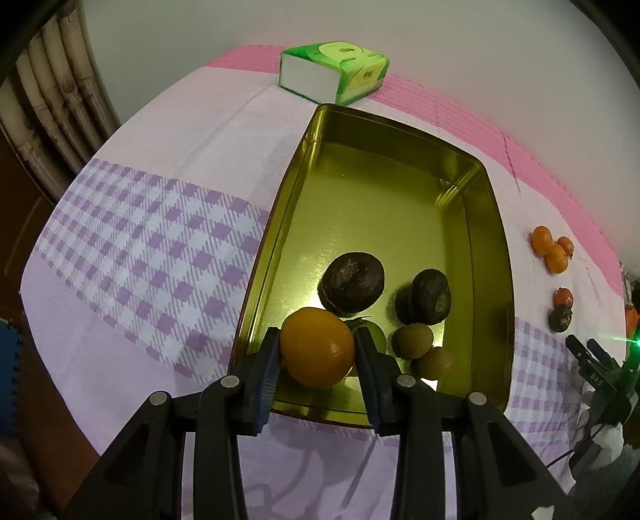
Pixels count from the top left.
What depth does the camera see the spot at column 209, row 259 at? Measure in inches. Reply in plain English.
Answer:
Seen from the camera, the spot at column 209, row 259 lies at a depth of 6.5in.
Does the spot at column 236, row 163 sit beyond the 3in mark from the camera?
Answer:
yes
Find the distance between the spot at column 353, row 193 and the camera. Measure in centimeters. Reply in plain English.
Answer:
Relative to the camera, the spot at column 353, row 193 sits at a depth of 20.5cm.
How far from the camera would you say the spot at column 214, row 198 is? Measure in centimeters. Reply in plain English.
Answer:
The spot at column 214, row 198 sits 18.5cm from the camera.
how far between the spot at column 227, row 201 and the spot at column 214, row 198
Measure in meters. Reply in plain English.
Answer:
As the crow flies, the spot at column 227, row 201 to the spot at column 214, row 198 is 0.012m.
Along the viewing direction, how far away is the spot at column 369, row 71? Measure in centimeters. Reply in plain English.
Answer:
The spot at column 369, row 71 lies at roughly 23.5cm from the camera.
